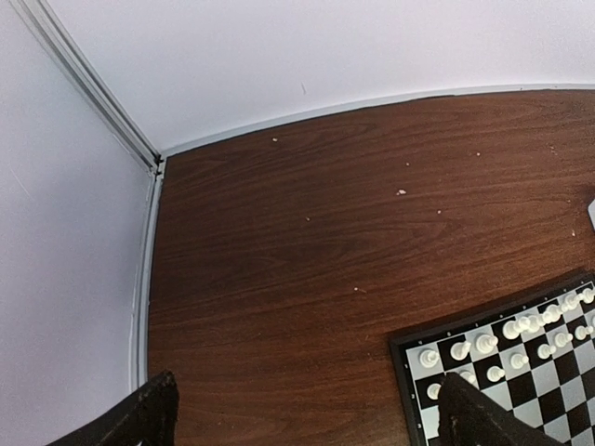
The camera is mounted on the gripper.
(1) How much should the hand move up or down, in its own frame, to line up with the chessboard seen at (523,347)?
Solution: The TCP, moving up or down in gripper coordinates to center on the chessboard seen at (523,347), needs to go 0.131 m down.
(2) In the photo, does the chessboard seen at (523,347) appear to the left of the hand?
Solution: no
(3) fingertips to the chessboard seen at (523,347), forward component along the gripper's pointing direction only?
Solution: The forward offset of the chessboard seen at (523,347) from the gripper's fingertips along the approach axis is 0.126 m.
